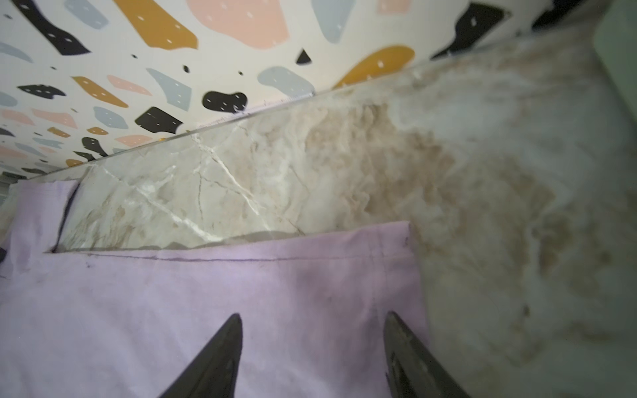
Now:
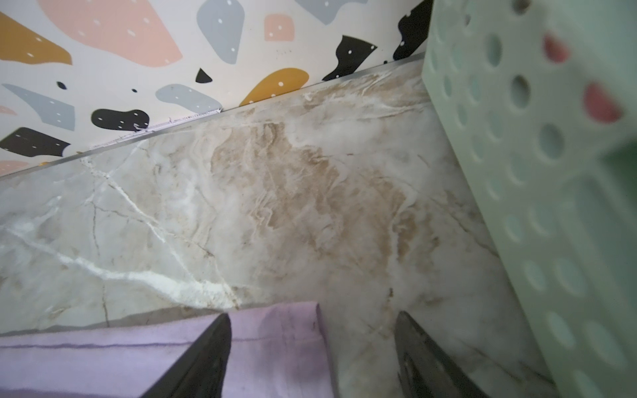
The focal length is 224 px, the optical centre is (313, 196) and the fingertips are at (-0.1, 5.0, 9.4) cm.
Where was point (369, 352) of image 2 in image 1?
[490, 376]
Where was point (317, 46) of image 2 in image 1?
[433, 18]
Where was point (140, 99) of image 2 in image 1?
[243, 81]
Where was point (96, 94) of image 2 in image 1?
[210, 77]
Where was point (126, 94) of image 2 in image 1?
[233, 77]
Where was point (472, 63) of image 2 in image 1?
out of view
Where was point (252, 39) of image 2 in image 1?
[362, 13]
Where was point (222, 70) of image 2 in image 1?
[323, 50]
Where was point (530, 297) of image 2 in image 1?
out of view
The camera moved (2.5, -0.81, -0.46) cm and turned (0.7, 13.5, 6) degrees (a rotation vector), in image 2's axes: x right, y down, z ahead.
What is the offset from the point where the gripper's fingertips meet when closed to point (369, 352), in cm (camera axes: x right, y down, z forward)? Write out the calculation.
Same point in image 1: (490, 376)
Lens distortion: small
Without the rotation = (490, 376) rotated by (-0.7, -13.5, -6) degrees = (432, 340)
Parallax in x = 432 − 369 = 63 px
Pixels from centre = 432 − 313 = 119 px
Depth = (focal length × move right − pixels from centre × move ahead) / parallax = (224 × 2.5 − 119 × (-0.46)) / 63 = (560 − (-54.74)) / 63 = 614.74 / 63 = 9.8 cm
Right of the camera ≈ 2.5 cm
Down from the camera ≈ 6.4 cm
Offset = (right, down, depth) − fingertips = (2.5, 6.4, 9.8) − (-0.1, 5.0, 9.4) = (2.6, 1.4, 0.4) cm
Between the fingers? maybe
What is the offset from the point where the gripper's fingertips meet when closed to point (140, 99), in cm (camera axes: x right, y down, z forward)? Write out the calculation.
Same point in image 1: (243, 81)
Lens distortion: small, but non-square pixels can throw off triangulation
Depth by eye ≈ 17.3 cm
Right of the camera ≈ -13.5 cm
Down from the camera ≈ -7.1 cm
Offset = (right, down, depth) − fingertips = (-13.5, -7.1, 17.3) − (-0.1, 5.0, 9.4) = (-13.4, -12.1, 7.9) cm
Between the fingers? no
